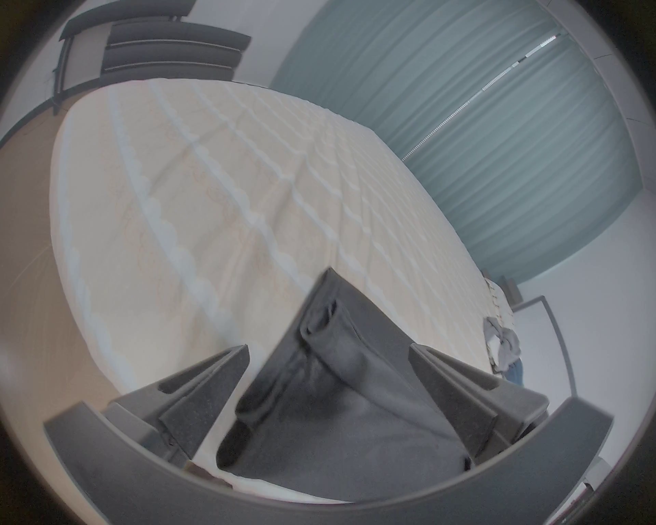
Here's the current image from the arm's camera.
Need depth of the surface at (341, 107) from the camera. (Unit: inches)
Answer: It's 49.8 in away.
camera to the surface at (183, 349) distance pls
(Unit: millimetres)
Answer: 84 mm or so.
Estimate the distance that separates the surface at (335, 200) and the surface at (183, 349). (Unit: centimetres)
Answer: About 24.8 cm.
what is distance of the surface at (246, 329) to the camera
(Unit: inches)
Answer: It's roughly 4.5 in from the lens.
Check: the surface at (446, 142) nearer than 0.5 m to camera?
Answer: No.
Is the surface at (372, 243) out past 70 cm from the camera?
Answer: No.
